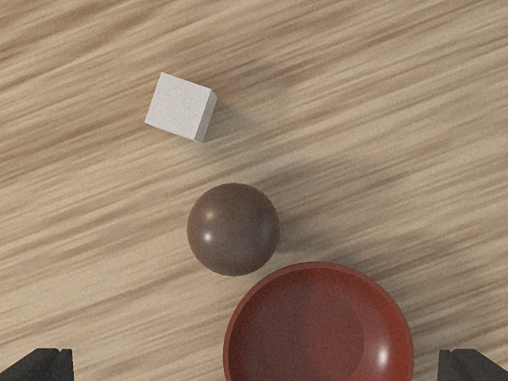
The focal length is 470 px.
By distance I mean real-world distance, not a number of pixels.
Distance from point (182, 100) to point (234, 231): 86 mm
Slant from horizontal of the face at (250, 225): 25 deg
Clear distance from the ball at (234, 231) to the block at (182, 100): 31 mm
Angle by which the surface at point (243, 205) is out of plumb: 53 deg
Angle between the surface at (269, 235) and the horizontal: 52 deg
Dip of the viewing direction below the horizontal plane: 87 deg
